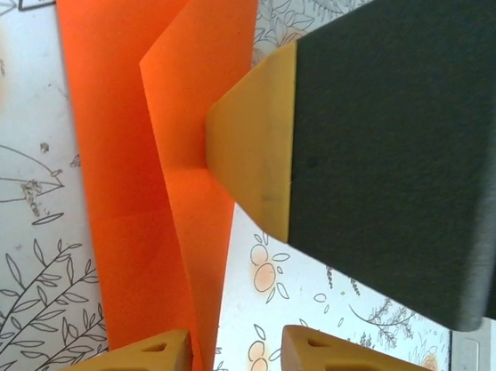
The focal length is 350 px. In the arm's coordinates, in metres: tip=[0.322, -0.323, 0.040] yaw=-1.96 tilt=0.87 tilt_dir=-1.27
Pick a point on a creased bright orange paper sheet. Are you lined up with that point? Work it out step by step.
Creased bright orange paper sheet: pixel (160, 246)
Going straight down, the gripper lands at: (177, 324)
Offset right in the image ≈ -0.006 m
Offset up in the image ≈ 0.026 m
Image right, in the arm's axes = (cos(yaw), sin(yaw)) = (cos(-1.96), sin(-1.96)) = (-0.379, -0.925)
Image up, in the arm's axes = (-sin(yaw), cos(yaw)) = (0.925, -0.379)
Move = offset right * image right + offset up * image up = -0.006 * (-0.379, -0.925) + 0.026 * (0.925, -0.379) = (0.026, -0.004) m
Goal = tip + move = (0.322, -0.323) + (0.026, -0.004) = (0.348, -0.327) m
Length of the move = sqrt(0.026^2 + (-0.004)^2) = 0.026 m
Lined up (within 0.02 m)? 0.026 >= 0.02, so no
